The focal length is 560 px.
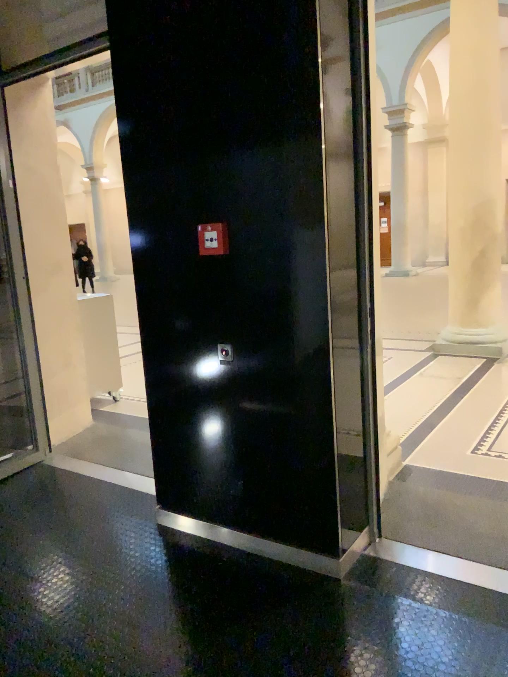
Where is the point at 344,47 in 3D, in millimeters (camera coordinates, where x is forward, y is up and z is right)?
(2270, 1140, 366)

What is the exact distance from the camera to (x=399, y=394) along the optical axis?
4.82 m

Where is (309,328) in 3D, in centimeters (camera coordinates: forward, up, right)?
(230, 1, 23)

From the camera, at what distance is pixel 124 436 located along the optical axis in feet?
14.2

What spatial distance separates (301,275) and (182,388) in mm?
876

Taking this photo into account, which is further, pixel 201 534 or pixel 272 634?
pixel 201 534

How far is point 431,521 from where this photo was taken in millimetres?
2799

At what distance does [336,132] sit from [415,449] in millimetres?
2253

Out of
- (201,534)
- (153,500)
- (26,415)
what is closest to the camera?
(201,534)

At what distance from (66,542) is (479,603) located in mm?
1957

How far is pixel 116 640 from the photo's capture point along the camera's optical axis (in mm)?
2180

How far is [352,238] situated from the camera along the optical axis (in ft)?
7.81

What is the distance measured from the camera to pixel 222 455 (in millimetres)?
2676

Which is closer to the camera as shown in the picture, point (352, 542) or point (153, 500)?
point (352, 542)

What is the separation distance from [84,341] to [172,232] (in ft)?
8.73

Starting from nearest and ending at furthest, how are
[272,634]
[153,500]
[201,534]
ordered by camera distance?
[272,634], [201,534], [153,500]

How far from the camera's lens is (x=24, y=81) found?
367 cm

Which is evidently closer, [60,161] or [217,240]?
[217,240]

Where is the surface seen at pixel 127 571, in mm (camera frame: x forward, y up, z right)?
(2584, -1099, -576)

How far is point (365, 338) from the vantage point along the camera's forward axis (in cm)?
276

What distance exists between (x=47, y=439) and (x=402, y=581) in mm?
2798

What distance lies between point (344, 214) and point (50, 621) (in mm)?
2063

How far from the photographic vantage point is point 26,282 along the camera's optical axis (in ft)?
12.6
